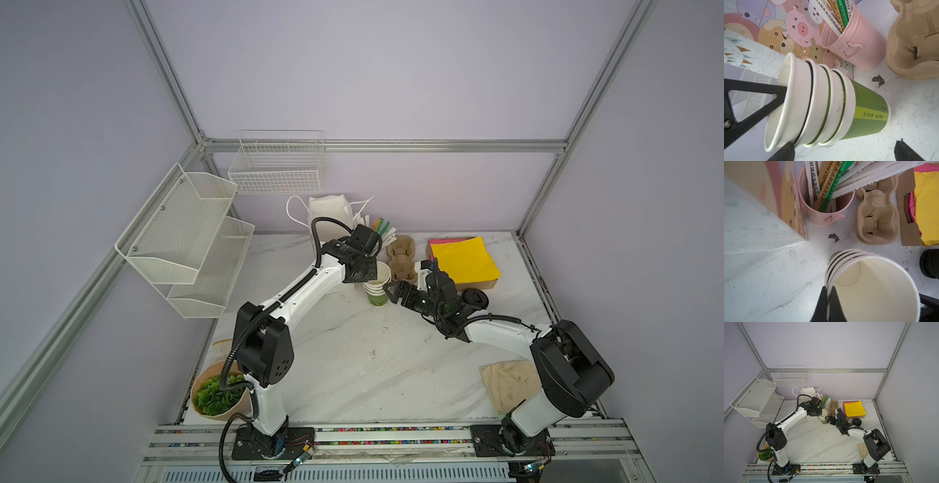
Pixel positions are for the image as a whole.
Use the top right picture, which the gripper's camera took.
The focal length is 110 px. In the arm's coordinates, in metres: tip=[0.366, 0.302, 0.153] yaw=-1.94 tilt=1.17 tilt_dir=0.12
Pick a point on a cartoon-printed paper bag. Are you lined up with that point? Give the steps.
Cartoon-printed paper bag: pixel (772, 21)
Spot straight below the gripper: (906, 145)
Gap right in the picture ≈ -0.075 m
Gap up in the picture ≈ 0.162 m
Picture right, in the arm's axes = (cos(yaw), sin(yaw)) = (cos(-1.94), sin(-1.94)) = (-0.361, -0.933)
Picture up, in the arm's axes = (-sin(yaw), cos(yaw)) = (0.933, -0.361)
Move = gap right × picture right + gap up × picture up = -0.075 × (-0.361, -0.933) + 0.162 × (0.933, -0.361) = (0.178, 0.011) m
Target = tip + move = (0.366, 0.302) + (0.178, 0.011) = (0.544, 0.313) m
Length of the move = √(0.178² + 0.011²) = 0.178 m
Lined up (within 0.02 m)? 0.178 ≥ 0.02, so no
